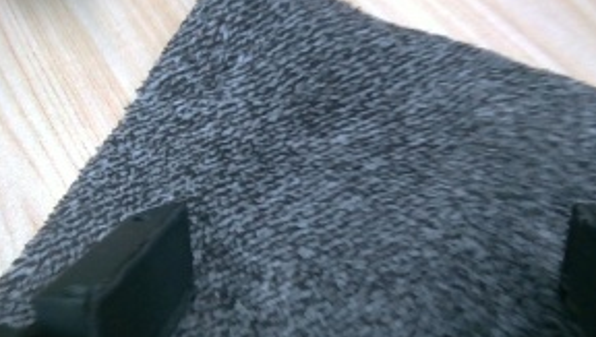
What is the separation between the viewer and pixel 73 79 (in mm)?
150

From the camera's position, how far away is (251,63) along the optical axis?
119 millimetres

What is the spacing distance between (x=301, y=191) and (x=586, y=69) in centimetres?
10.6

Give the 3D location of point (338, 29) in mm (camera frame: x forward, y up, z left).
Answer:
(121, 37, -11)

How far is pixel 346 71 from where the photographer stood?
0.116 meters

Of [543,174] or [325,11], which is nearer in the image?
[543,174]

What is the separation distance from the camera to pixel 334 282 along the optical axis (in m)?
0.096

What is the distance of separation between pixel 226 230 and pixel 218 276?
0.034 ft

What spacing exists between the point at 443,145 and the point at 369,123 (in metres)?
0.019

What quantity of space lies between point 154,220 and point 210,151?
32 millimetres

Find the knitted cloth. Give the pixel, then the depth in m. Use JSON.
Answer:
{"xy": [396, 154], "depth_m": 0.107}

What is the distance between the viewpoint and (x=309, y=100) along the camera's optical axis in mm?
115

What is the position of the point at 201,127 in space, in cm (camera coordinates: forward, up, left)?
(11.4, 1.0, 2.3)

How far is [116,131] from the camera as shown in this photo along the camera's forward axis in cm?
11.8

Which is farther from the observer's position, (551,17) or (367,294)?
(551,17)

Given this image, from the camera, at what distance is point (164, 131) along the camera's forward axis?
0.378 ft

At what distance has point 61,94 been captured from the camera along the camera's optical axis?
0.483 ft
